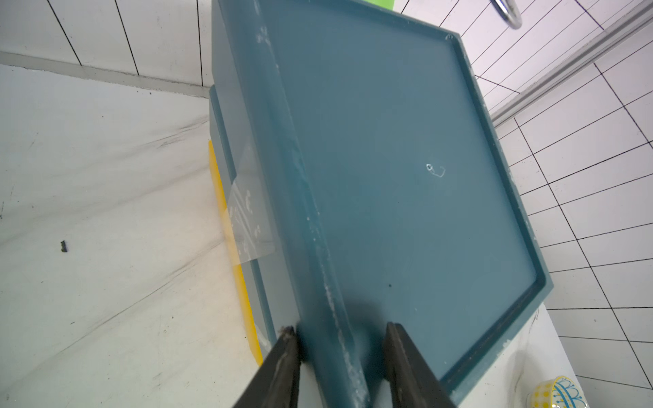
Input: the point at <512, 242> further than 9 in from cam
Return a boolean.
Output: False
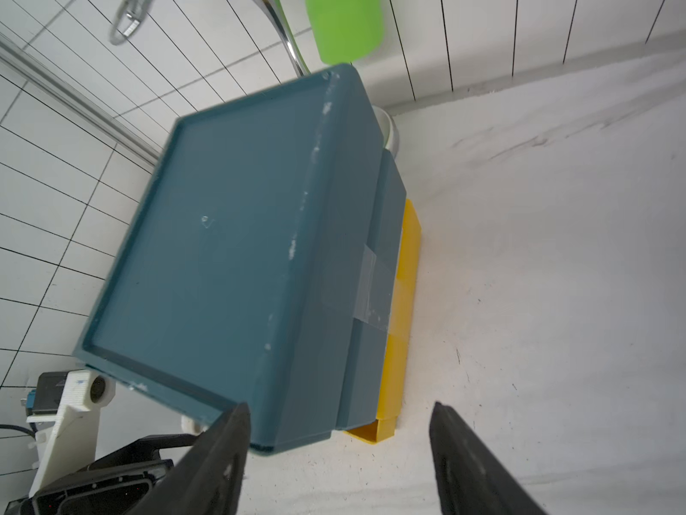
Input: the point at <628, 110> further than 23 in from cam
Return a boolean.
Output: False
